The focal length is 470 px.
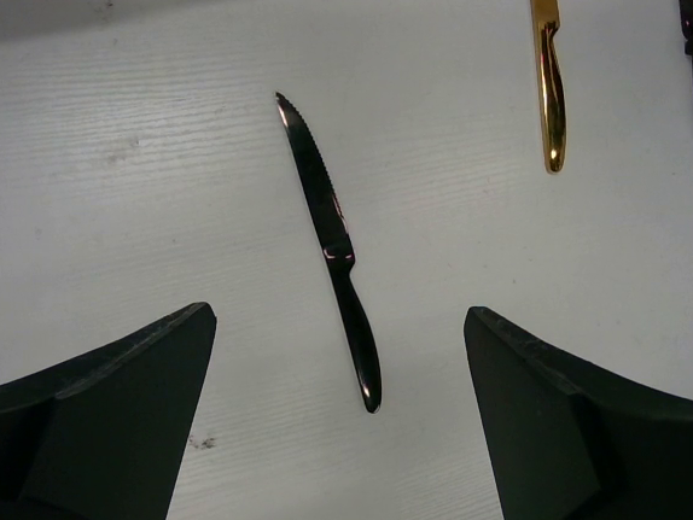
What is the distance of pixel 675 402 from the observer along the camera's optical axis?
71mm

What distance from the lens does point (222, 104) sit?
292 mm

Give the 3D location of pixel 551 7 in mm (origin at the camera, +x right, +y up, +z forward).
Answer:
(144, 177, 325)

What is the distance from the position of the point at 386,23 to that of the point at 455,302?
19.2 cm

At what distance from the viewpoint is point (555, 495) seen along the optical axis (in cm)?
8.2

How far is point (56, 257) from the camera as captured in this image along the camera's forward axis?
0.281m

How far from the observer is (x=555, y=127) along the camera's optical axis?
0.331 metres

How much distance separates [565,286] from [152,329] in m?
0.304

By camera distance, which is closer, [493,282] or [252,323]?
[252,323]

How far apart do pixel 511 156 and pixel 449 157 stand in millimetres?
46

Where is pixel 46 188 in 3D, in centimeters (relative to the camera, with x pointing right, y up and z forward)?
(-17.6, 4.2, 27.8)

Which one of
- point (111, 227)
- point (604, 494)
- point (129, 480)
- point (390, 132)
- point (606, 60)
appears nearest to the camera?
point (604, 494)

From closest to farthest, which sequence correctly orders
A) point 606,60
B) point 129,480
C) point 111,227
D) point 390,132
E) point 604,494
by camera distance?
point 604,494 → point 129,480 → point 111,227 → point 390,132 → point 606,60

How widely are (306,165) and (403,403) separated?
6.78 inches

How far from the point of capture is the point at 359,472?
12.55 inches

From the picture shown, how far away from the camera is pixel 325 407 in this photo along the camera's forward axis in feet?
1.026

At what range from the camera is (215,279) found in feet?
0.974

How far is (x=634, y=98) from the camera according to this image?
13.46 inches

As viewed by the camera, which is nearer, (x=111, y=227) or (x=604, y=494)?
(x=604, y=494)

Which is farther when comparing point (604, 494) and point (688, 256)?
point (688, 256)

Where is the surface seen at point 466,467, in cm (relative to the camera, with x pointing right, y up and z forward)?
(8.6, -14.8, 33.3)

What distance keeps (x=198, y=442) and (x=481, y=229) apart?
23.3cm

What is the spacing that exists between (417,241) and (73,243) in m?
0.213
